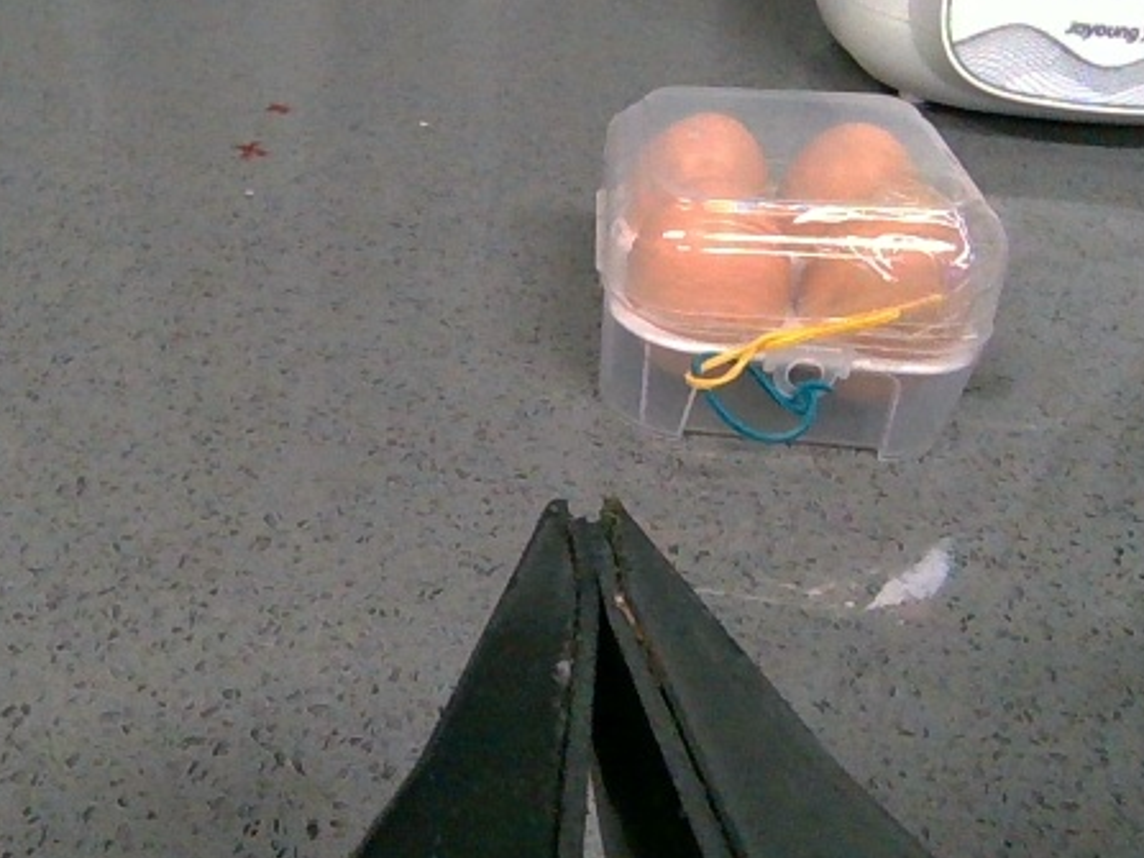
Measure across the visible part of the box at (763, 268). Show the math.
Physical span ≈ 9.9 cm
Edges: (596, 259), (1003, 283)
Span in the image = √((1003 - 596)² + (283 - 259)²) = 408 px
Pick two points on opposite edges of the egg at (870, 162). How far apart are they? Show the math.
Physical span ≈ 3.2 cm
Edges: (794, 162), (912, 162)
Span in the image = 912 - 794 = 118 px
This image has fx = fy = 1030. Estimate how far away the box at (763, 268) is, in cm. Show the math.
Depth = focal length · physical span / span in the image = 1030 · 9.9 / 408 = 25.0 cm
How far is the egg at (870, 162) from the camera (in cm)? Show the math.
Depth = focal length · physical span / span in the image = 1030 · 3.2 / 118 = 27.9 cm
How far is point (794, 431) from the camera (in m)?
0.242
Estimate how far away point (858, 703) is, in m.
0.202
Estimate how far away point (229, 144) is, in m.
0.423
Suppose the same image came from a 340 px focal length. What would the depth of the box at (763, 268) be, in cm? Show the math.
Depth = focal length · physical span / span in the image = 340 · 9.9 / 408 = 8.2 cm
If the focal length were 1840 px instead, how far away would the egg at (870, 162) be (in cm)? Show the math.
Depth = focal length · physical span / span in the image = 1840 · 3.2 / 118 = 49.9 cm
